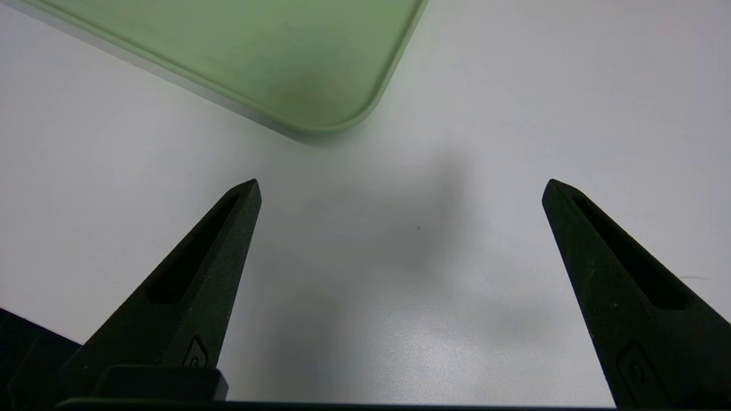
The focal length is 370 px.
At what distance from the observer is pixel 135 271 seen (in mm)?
187

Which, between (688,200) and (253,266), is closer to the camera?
(253,266)

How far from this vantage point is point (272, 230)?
194 mm

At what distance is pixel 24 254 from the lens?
185 mm

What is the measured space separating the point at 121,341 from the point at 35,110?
0.662 ft

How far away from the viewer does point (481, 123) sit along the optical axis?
209 millimetres

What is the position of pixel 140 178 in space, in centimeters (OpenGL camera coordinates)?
(-12.0, 1.5, -19.3)

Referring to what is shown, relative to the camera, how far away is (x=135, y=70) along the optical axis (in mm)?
200

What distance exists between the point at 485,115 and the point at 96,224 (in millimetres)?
216

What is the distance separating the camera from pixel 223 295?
0.09m

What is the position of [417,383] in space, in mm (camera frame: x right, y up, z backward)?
(25, -90, -188)

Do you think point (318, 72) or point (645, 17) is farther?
point (645, 17)

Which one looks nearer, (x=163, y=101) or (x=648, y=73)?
(x=163, y=101)

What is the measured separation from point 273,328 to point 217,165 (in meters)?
0.09

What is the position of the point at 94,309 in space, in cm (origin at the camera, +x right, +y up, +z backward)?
(-13.7, -5.1, -18.4)

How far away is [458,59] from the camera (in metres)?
0.21

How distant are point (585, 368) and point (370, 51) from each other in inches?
8.18

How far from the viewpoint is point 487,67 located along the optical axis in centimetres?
21.4

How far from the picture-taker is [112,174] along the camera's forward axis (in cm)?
19.2

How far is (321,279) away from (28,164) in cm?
16.3

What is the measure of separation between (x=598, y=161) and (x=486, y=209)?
7.3 centimetres
